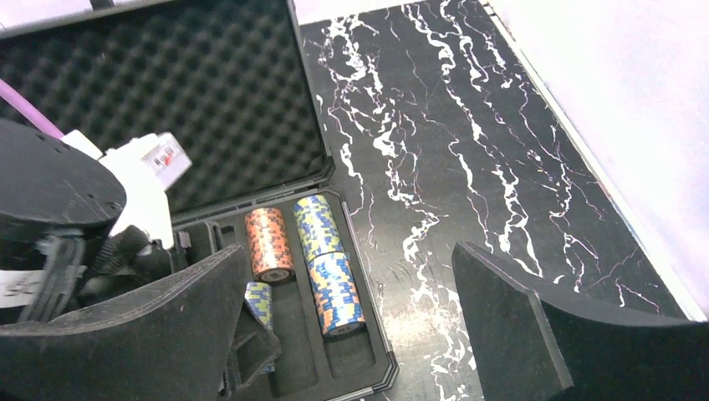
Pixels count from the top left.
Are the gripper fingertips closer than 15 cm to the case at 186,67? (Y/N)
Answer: N
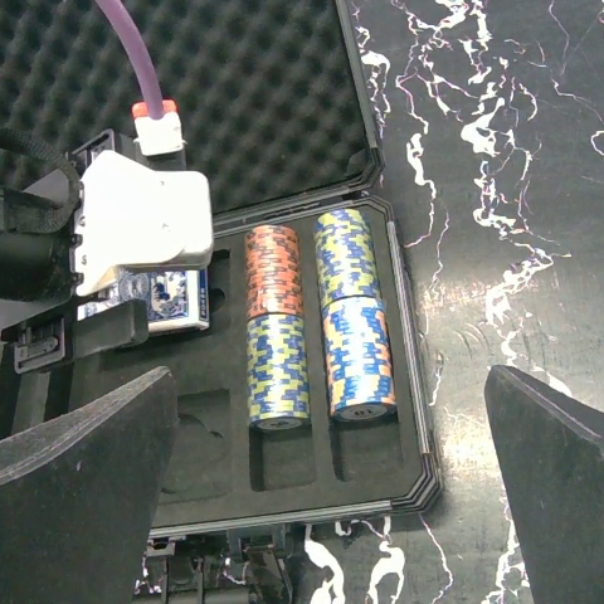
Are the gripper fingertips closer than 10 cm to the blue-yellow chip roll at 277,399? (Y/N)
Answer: N
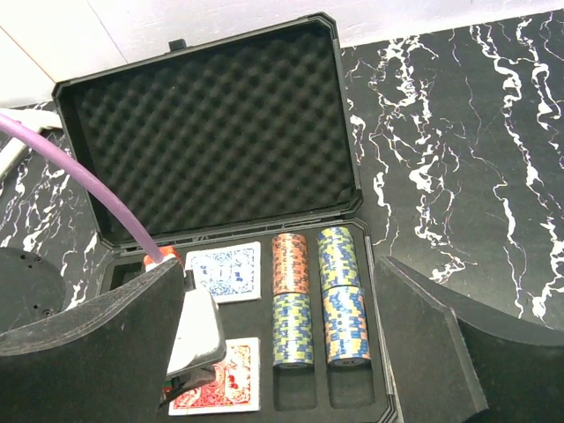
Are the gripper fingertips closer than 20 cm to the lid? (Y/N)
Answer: N
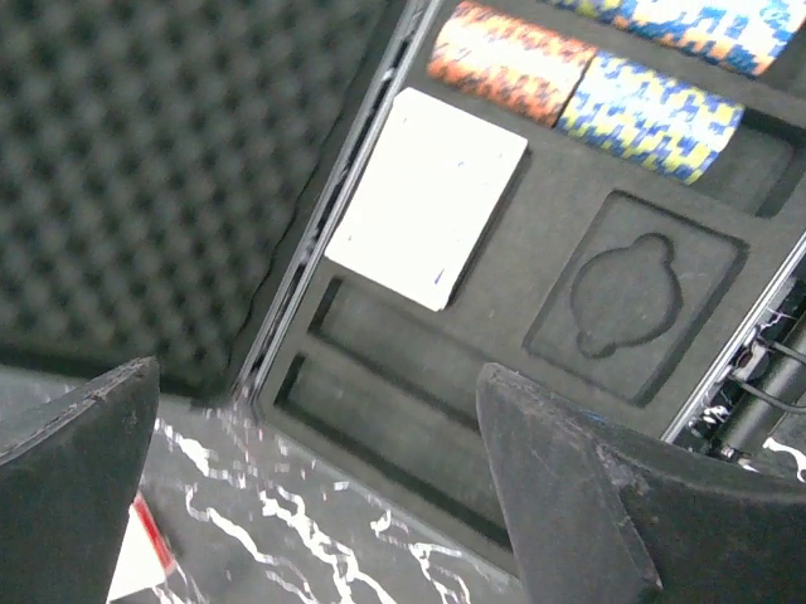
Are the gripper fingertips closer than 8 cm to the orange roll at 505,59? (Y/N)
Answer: N
